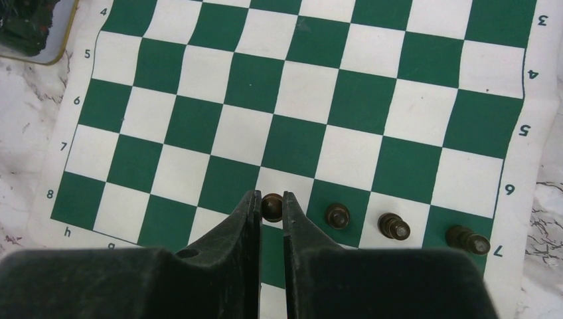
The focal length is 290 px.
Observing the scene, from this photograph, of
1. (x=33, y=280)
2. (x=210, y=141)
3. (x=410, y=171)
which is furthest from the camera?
(x=210, y=141)

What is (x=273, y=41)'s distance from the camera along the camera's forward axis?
20.3cm

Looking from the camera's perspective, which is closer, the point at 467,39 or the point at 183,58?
the point at 467,39

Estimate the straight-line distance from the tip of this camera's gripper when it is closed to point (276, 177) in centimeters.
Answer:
4.5

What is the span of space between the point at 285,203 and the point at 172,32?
170 mm

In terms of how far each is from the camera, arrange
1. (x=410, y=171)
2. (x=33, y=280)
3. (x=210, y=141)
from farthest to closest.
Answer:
(x=210, y=141), (x=410, y=171), (x=33, y=280)

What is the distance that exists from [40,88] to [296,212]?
247mm

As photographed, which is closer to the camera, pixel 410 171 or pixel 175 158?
pixel 410 171

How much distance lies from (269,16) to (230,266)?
0.629ft

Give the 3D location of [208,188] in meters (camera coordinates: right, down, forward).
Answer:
(-0.051, 0.019, 0.200)

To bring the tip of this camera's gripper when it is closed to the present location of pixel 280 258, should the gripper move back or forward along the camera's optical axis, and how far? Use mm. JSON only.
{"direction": "forward", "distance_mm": 39}

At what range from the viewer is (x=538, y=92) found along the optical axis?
175mm

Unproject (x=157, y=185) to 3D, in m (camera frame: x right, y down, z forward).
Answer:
(-0.090, 0.017, 0.205)

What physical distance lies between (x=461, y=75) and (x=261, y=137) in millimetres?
136

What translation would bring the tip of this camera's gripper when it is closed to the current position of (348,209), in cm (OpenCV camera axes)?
(4.8, 1.2, 3.6)

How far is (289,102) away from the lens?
0.647 ft

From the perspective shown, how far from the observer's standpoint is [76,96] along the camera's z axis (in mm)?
222

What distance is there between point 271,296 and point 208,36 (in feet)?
0.61

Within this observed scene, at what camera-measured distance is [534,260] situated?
169 millimetres

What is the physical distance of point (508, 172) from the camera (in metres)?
0.17

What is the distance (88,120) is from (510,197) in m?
0.29

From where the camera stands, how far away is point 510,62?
18.0 centimetres

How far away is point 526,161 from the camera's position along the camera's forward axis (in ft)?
0.57

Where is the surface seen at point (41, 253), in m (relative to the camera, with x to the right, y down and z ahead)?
(-0.029, 0.011, 0.034)

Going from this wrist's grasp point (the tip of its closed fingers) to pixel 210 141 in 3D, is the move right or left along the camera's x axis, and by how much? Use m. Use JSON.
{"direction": "left", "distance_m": 0.045}

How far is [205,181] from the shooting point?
0.657 feet

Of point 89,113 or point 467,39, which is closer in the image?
point 467,39
